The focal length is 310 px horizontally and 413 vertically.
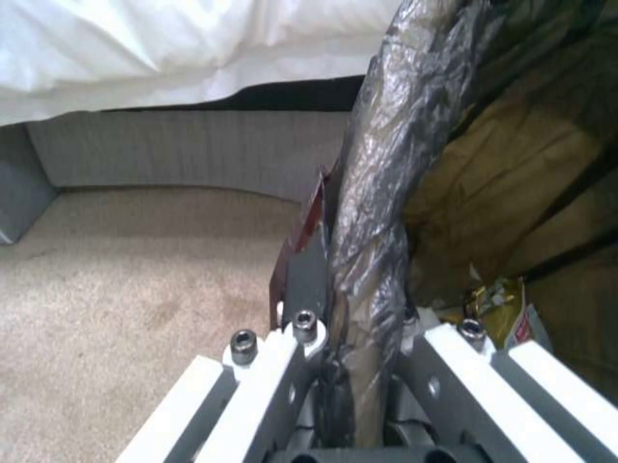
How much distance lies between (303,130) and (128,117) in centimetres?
33.8

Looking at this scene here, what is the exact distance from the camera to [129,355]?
45.8cm

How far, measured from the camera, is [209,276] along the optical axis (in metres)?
0.55

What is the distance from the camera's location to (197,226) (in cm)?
62.2

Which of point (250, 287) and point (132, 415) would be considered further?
point (250, 287)

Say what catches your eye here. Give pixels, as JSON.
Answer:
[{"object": "bag liner", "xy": [380, 193]}]

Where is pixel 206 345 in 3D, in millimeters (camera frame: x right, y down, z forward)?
(-153, 125, 473)

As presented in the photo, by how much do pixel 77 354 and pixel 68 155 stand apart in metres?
0.33

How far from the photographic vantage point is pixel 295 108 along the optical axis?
0.49 metres

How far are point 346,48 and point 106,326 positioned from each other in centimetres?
46.8

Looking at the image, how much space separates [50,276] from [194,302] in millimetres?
265

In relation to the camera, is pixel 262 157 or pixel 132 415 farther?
pixel 262 157

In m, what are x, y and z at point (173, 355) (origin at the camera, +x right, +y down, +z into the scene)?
(-0.199, 0.134, 0.460)

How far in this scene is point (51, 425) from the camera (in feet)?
1.30

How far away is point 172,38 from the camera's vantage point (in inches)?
14.75

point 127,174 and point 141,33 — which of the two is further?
point 127,174

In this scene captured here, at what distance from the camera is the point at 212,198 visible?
0.67 m

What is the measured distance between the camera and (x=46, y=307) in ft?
1.66
